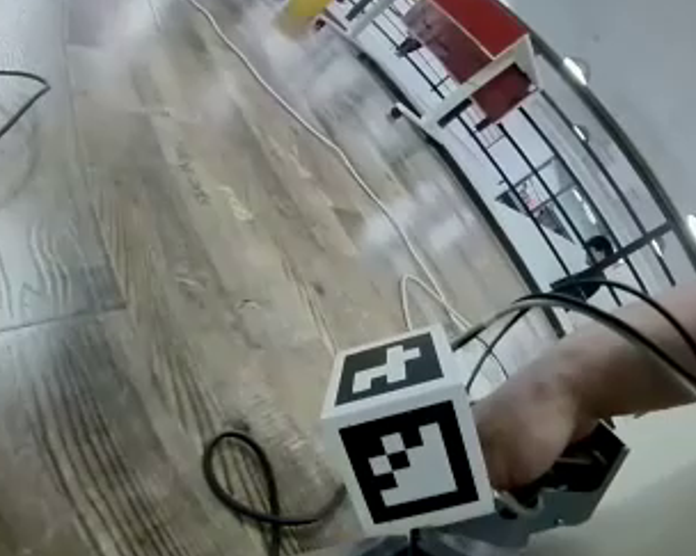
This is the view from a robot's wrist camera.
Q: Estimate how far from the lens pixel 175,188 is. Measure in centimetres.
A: ~40.1 cm
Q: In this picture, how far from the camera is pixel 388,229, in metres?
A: ~0.778 m
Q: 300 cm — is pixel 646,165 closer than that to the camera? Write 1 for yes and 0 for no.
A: 1
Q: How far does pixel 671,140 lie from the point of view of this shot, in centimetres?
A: ~361.1 cm
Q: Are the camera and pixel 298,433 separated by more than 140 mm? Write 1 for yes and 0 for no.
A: 1
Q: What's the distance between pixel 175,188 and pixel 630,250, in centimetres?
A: ~223.3 cm
